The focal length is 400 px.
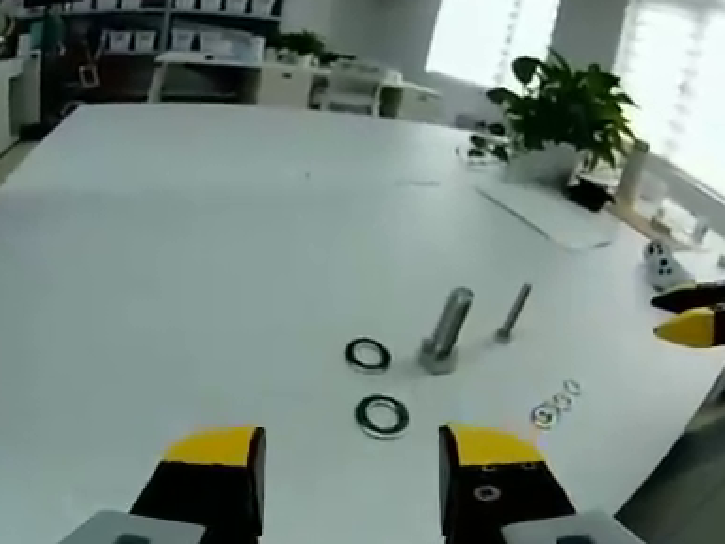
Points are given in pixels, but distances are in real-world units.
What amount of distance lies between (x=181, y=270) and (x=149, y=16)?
16.103ft

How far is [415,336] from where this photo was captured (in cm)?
33.8

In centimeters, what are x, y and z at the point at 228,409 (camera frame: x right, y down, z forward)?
(-8.4, 8.8, 23.4)

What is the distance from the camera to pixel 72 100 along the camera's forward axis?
307.1 centimetres

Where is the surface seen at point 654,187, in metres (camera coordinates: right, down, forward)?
(1.194, -0.325, 1.276)

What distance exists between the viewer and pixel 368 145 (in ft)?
2.868

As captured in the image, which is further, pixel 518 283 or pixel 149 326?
pixel 518 283

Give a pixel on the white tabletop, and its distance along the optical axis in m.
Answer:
[172, 266], 0.346 m

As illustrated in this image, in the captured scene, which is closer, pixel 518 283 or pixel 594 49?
pixel 518 283

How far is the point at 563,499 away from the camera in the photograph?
7.1 cm

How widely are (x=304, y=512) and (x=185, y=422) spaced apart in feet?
0.298

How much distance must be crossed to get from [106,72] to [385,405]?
478.9cm

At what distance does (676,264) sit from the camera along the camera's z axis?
1.715 feet

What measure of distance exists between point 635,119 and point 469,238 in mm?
2370

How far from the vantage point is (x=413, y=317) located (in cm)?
36.2

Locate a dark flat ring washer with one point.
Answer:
[381,415]

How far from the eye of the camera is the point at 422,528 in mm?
190

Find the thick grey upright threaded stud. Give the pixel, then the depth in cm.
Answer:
(447, 328), 29.0 cm

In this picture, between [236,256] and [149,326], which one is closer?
[149,326]

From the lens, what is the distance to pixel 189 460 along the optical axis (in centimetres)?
8.2

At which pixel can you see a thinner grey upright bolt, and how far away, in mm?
[515,311], 340 mm
